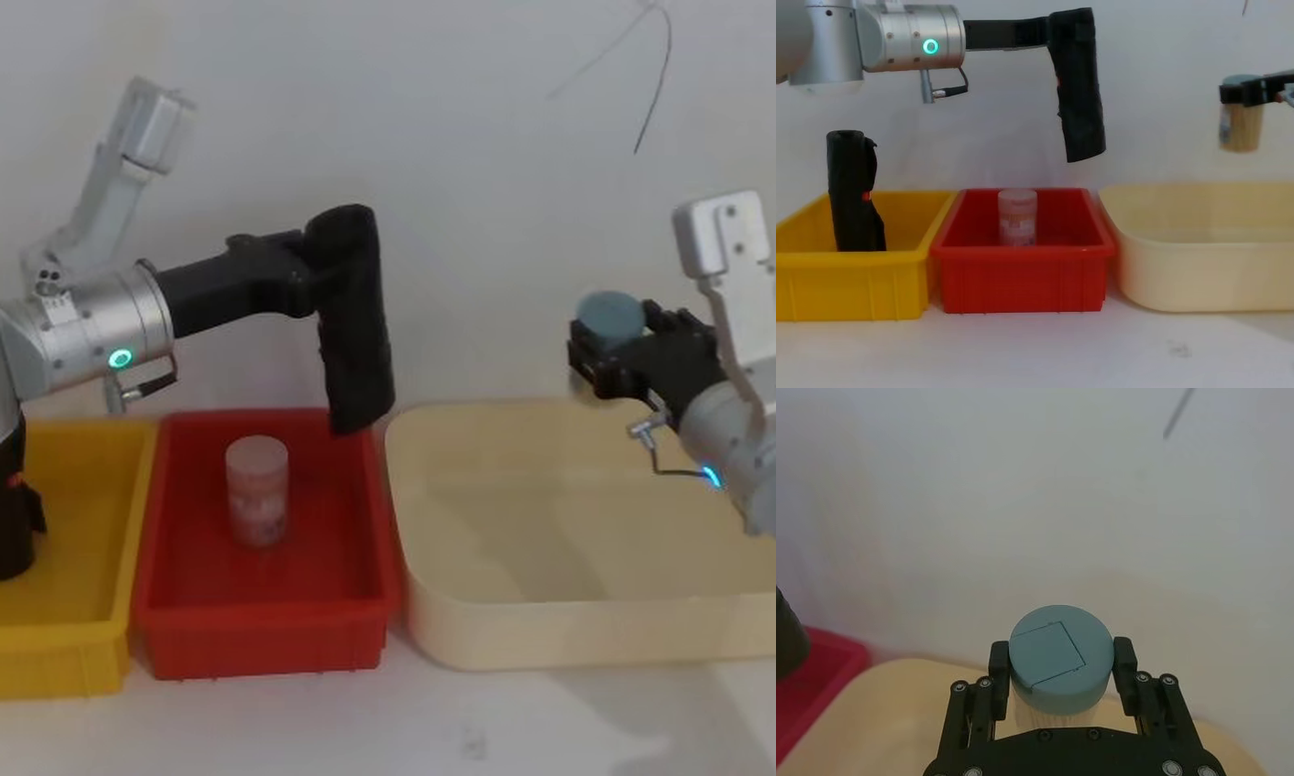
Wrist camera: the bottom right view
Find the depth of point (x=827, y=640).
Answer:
34.3 centimeters
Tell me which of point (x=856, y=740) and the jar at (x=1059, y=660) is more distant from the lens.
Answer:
point (x=856, y=740)
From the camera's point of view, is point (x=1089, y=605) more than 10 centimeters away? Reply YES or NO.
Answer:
YES
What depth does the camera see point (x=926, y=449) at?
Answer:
24.6 centimeters
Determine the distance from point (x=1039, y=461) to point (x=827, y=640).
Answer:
26.2 centimeters
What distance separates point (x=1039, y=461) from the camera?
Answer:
23.4 centimeters
